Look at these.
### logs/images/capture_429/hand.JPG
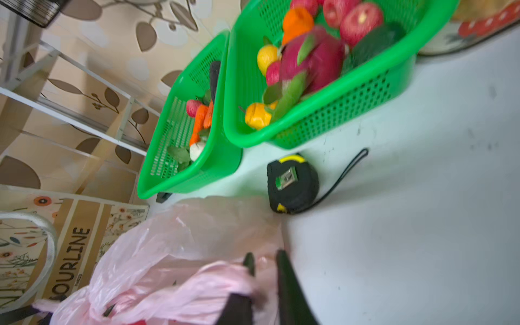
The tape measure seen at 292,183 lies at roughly 229mm from the camera.
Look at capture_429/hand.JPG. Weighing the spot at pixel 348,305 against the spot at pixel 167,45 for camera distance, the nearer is the spot at pixel 348,305.
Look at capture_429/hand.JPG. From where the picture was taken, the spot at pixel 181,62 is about 562mm away.
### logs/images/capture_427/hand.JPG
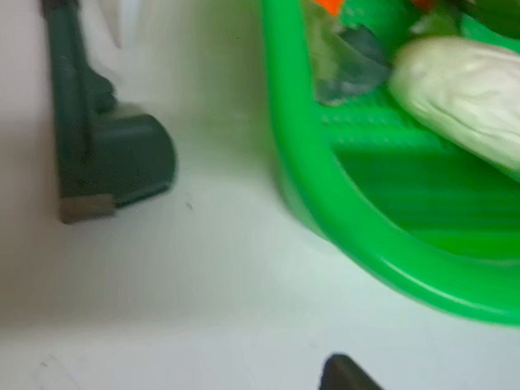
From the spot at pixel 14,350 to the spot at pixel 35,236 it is 49mm.
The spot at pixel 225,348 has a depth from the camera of 206mm.
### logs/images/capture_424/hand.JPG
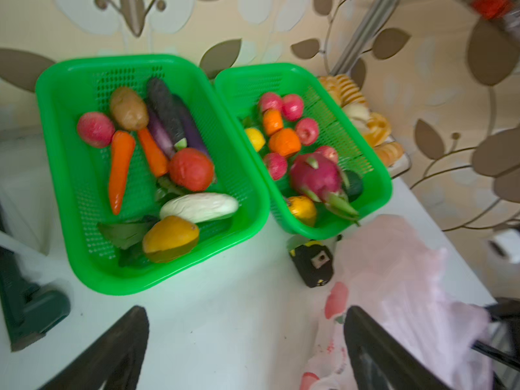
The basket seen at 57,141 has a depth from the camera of 279mm.
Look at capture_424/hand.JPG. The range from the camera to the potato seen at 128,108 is 362mm.
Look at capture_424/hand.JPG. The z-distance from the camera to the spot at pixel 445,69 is 540mm.
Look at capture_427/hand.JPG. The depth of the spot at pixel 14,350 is 176mm.
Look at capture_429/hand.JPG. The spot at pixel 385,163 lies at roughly 203mm from the camera.
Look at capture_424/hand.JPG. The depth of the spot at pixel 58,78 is 323mm.
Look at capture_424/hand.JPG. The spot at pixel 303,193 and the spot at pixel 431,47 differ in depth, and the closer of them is the spot at pixel 303,193.
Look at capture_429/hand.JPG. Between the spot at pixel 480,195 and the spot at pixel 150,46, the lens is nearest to the spot at pixel 480,195.
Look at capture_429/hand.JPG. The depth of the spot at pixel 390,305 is 158mm.
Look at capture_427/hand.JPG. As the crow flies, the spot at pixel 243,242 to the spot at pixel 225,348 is 48mm.
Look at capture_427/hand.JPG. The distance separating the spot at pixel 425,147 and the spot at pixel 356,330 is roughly 102mm.
